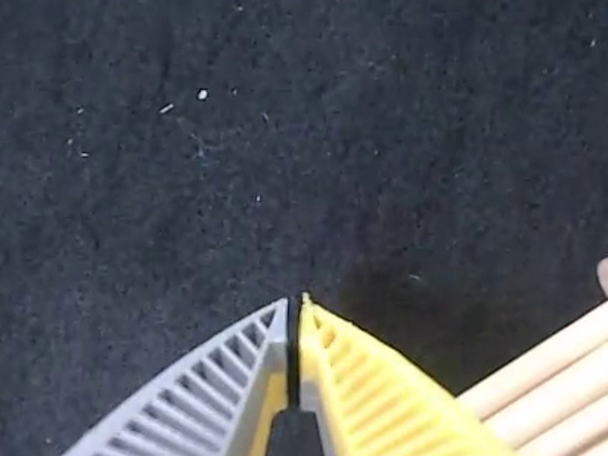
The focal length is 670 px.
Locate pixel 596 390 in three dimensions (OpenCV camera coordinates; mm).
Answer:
(55, 31, 126)

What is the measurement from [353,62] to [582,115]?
0.048 metres

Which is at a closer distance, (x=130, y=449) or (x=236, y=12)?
(x=130, y=449)

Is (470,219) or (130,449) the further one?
(470,219)

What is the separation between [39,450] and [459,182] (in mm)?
110

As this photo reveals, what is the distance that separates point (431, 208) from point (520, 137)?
0.075 feet

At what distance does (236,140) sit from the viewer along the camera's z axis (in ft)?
0.484

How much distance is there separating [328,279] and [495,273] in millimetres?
34

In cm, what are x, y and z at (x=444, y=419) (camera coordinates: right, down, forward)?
(2.0, 2.7, 9.4)

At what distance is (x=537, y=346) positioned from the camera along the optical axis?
0.429 ft

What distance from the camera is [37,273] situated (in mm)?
156

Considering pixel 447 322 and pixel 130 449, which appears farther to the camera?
pixel 447 322

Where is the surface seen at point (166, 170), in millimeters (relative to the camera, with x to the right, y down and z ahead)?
(-31, -13, 151)

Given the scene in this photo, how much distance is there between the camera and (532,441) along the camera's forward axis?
128mm

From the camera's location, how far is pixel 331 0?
14.5 centimetres

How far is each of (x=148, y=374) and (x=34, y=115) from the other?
0.215 feet

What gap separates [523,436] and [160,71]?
4.28 inches

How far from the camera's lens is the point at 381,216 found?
139 mm

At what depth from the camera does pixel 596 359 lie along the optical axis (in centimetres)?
12.6

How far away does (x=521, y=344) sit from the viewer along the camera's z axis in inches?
5.18

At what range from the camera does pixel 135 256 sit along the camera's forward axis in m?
0.151
